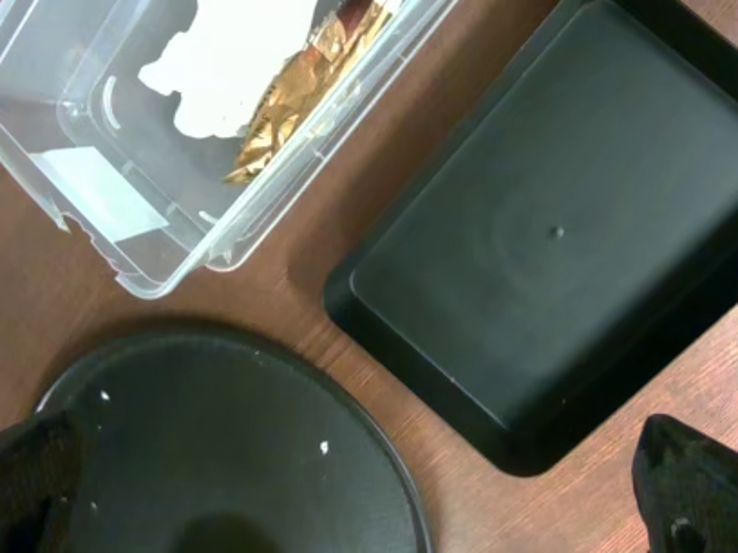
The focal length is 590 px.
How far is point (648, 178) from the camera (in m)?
0.362
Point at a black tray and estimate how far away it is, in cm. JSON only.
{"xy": [637, 176], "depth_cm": 36.4}
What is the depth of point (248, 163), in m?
0.394
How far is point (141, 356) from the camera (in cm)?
47.5
